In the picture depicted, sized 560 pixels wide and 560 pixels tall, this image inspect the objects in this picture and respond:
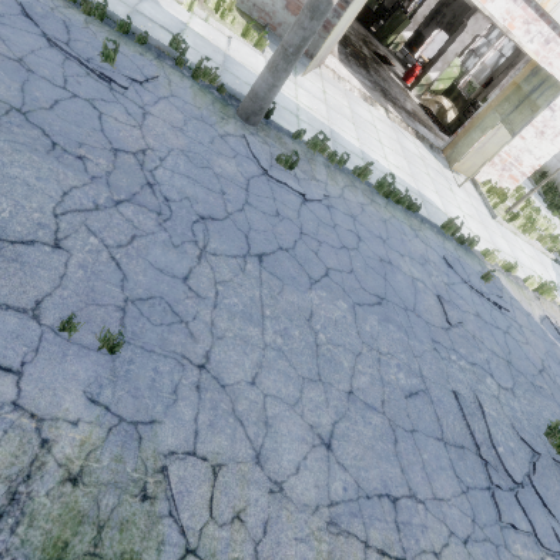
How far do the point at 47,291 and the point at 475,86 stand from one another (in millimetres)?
43827

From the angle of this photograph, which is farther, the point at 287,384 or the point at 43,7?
the point at 43,7

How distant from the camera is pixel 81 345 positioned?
400cm

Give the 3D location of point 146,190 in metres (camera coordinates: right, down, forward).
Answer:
(-1.70, -1.14, 5.79)

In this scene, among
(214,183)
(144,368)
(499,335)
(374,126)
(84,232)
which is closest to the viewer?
(144,368)

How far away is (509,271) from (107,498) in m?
11.6

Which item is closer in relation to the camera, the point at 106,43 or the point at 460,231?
the point at 106,43

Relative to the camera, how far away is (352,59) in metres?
17.7

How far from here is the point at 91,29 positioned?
24.8 feet

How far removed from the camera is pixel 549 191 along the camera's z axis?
80.6 feet

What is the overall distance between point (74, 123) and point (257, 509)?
16.4 ft

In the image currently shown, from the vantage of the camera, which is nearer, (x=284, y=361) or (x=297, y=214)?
(x=284, y=361)

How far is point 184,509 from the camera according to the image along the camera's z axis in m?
3.61

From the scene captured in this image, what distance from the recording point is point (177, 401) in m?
4.20

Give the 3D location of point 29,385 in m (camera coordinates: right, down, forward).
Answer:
(-1.93, 0.81, 3.55)

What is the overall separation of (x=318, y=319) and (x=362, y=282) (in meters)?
1.62

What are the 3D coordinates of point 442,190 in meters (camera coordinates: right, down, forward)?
(4.93, -2.73, 13.71)

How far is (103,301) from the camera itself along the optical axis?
4.40 metres

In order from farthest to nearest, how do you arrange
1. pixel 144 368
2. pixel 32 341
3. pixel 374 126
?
pixel 374 126, pixel 144 368, pixel 32 341

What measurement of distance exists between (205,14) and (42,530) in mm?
11210

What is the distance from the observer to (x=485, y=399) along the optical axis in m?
7.39

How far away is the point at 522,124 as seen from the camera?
43.4 ft

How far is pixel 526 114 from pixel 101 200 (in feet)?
42.4
